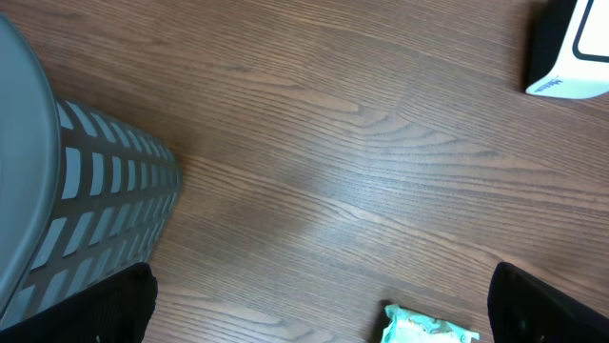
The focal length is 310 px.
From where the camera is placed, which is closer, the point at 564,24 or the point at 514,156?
the point at 564,24

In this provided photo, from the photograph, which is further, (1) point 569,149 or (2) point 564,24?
(1) point 569,149

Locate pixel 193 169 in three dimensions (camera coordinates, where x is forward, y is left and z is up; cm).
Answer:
(38.3, 14.0, 0.4)

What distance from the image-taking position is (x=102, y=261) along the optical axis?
0.745 feet

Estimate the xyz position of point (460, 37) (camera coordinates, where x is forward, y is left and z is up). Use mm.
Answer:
(393, -197, 173)

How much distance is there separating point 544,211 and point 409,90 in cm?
23.2

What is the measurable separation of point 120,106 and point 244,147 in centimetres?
16.3

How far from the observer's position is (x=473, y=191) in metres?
0.39

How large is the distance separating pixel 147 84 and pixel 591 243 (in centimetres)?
59.8

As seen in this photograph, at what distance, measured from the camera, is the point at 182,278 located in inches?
14.98

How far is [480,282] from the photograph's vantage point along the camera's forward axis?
38.7 cm

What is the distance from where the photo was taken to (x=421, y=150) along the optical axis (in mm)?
389

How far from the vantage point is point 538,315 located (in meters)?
0.07

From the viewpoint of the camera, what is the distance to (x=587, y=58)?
1.078 ft

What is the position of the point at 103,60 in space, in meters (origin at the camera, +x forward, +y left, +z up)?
(0.384, 0.255, 0.140)

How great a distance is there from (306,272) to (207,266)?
12.3 centimetres

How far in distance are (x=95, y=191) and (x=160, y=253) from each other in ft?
0.74

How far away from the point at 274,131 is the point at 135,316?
1.037 ft

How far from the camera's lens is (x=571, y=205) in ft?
1.28

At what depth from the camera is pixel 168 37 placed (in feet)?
1.27
